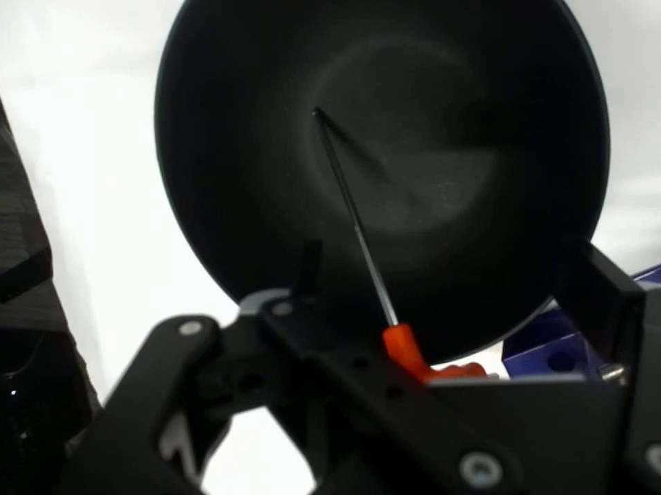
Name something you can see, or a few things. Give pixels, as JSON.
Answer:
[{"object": "screwdriver", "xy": [400, 340]}]

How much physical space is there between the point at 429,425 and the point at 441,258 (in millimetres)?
179

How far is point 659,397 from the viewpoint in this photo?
76 mm

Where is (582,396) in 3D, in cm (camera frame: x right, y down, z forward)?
(4.5, 2.7, 8.8)

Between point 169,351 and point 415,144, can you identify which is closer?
point 169,351

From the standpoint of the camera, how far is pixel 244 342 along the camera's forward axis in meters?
0.12

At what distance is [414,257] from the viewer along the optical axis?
0.832 feet

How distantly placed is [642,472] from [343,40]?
0.23 meters

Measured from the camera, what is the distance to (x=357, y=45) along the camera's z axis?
9.72 inches

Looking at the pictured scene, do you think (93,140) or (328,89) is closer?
(328,89)

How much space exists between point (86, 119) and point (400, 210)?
201 millimetres

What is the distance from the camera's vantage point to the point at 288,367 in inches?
4.24

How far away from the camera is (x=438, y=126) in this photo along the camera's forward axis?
0.24 meters

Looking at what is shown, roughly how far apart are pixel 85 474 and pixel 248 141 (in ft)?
0.66

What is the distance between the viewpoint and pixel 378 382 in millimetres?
84

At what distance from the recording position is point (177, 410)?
0.09 meters

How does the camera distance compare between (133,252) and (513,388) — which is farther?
(133,252)

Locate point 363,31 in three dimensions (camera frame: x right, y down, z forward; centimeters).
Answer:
(1.6, -10.4, 24.3)
